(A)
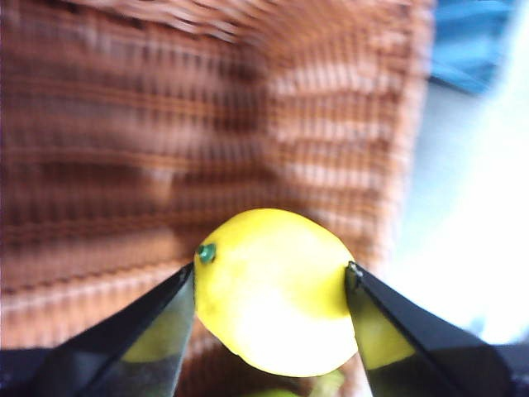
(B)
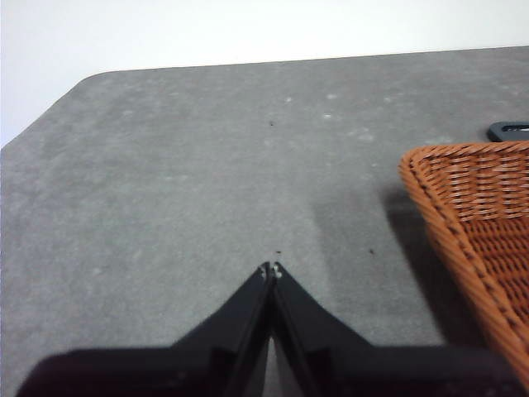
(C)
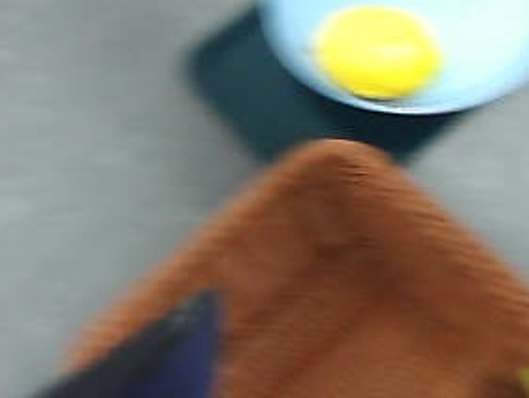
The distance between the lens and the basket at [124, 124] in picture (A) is 13.5 cm.
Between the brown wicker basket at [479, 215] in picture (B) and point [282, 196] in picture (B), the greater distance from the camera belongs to point [282, 196] in picture (B).
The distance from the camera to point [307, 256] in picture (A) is 12.3 cm.
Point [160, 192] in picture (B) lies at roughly 38.0 cm from the camera.
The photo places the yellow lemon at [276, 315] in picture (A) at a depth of 11.6 cm.
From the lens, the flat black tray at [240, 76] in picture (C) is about 57.6 cm away.
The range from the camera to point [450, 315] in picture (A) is 42.5 cm.
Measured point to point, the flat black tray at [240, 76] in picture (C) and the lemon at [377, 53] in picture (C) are 11.9 cm apart.
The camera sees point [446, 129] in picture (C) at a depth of 51.7 cm.
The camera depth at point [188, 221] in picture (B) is 33.9 cm.
